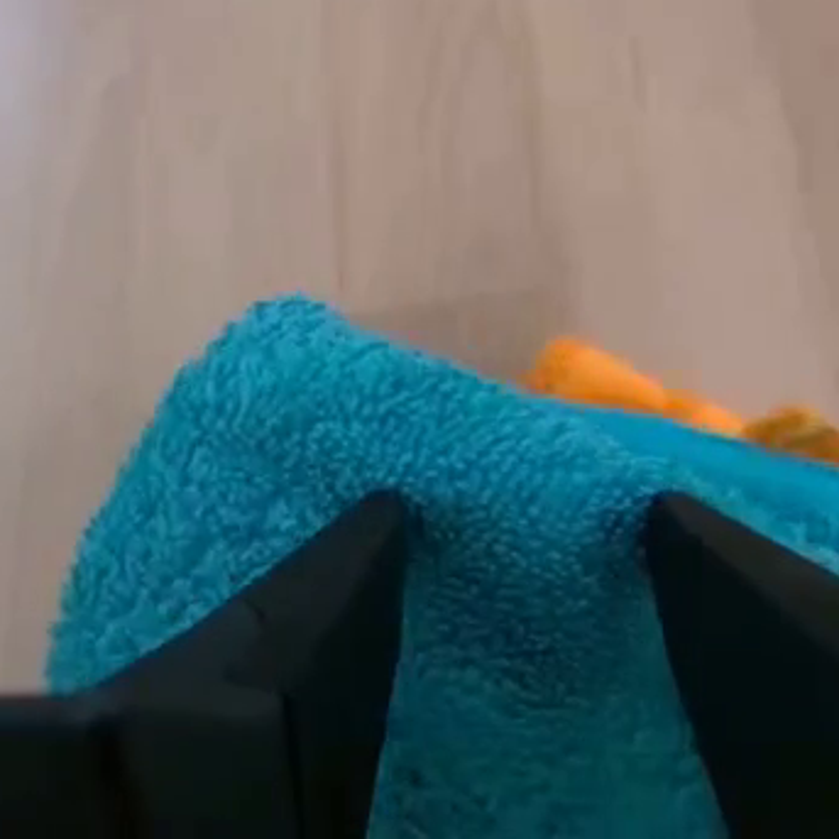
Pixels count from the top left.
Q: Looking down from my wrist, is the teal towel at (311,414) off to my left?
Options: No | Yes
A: Yes
